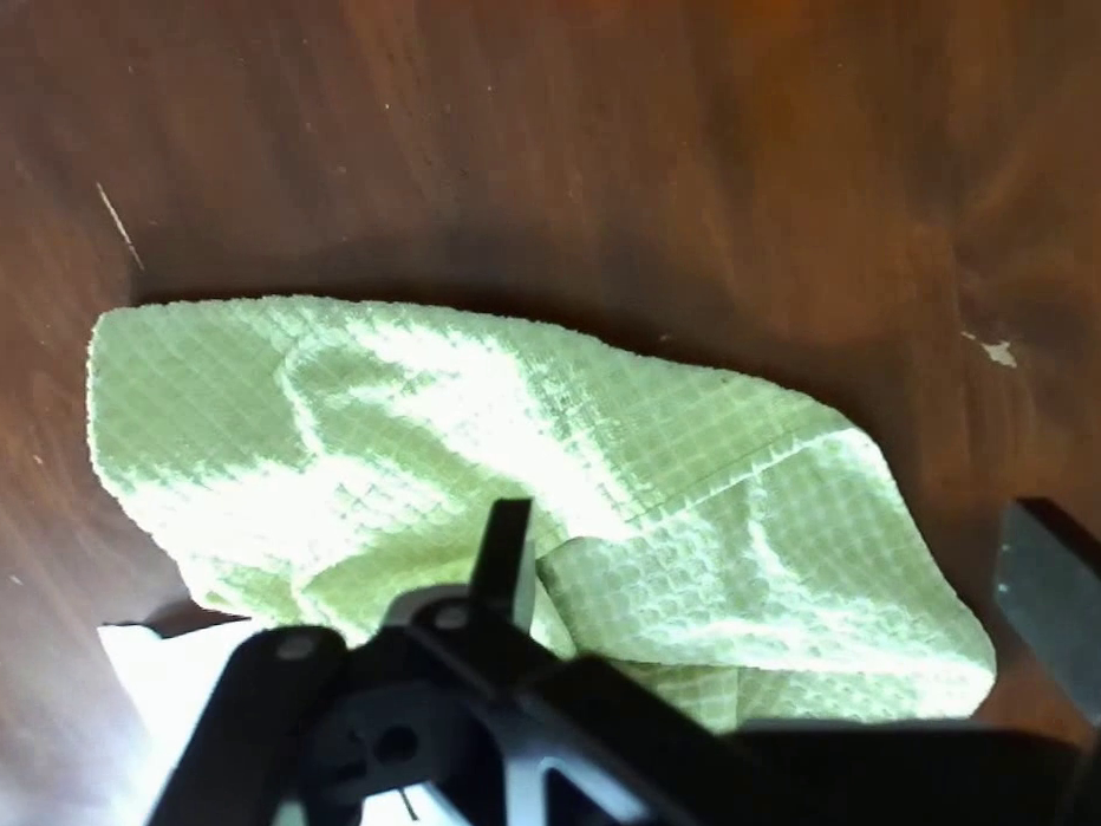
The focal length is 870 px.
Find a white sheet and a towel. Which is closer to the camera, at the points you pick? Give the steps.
White sheet: at (182, 680), depth ≈ 48.2 cm
Towel: at (507, 437), depth ≈ 33.8 cm
Compare the depths: 33.8 < 48.2
Closer: towel
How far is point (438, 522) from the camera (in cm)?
36.3
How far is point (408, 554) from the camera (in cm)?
36.9
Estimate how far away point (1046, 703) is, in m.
0.389
